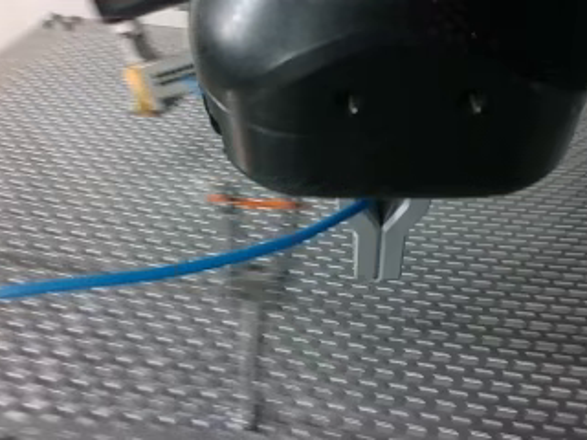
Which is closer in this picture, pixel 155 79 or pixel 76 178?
pixel 155 79

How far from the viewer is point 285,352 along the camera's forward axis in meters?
0.381

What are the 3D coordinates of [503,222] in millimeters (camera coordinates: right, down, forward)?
(197, 2, 512)

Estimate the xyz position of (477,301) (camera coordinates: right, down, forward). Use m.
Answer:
(0.145, 0.064, 0.429)

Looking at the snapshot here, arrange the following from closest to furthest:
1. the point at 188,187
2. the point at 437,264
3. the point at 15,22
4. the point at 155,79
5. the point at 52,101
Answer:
the point at 155,79
the point at 437,264
the point at 188,187
the point at 52,101
the point at 15,22

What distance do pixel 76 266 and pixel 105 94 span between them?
29.8 cm

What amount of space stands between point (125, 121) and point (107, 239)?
0.198 metres

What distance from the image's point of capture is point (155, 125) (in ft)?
2.031

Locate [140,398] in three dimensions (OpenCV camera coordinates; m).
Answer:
(-0.094, 0.110, 0.349)

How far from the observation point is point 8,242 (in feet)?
1.497

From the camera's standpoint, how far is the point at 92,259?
1.461 ft

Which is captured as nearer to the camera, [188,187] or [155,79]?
[155,79]

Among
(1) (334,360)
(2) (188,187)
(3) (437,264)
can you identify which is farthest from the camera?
(2) (188,187)

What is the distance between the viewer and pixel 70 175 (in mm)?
535

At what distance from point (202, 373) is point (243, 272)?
9.8 cm

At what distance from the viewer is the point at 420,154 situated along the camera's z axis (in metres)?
0.085

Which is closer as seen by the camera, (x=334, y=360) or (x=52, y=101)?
(x=334, y=360)

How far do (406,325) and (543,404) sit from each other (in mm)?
105

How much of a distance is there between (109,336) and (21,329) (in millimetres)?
59

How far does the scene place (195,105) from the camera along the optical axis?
0.661m

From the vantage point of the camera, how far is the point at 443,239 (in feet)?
1.604

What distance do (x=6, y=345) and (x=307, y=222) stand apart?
24.5 cm

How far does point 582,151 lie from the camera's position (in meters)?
0.629
